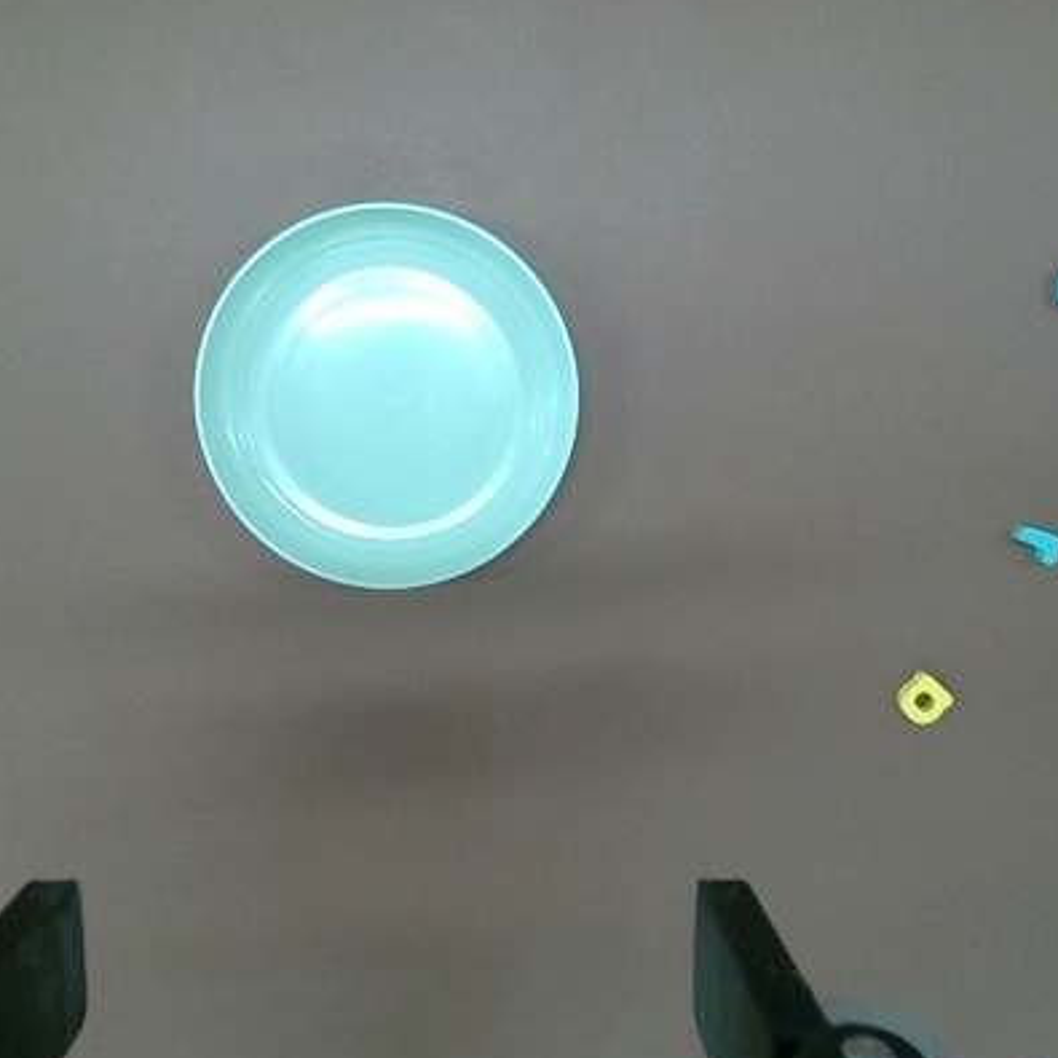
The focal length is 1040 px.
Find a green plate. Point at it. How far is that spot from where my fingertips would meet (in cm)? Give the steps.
Where the fingertips would meet: pixel (393, 902), depth ≈ 16.4 cm
Green plate: pixel (389, 392), depth ≈ 54.8 cm
Ahead = object depth - fingertip depth = 54.8 - 16.4 = 38.4 cm
Right of the fingertips ≈ -2.6 cm
Down from the fingertips ≈ -12.4 cm
Straight-line distance = √(ahead² + right² + down²) = √(38.4² + (-2.6)² + (-12.4)²) = 40.4 cm
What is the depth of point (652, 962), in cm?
60.4
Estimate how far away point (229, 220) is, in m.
0.543
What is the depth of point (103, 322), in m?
0.551
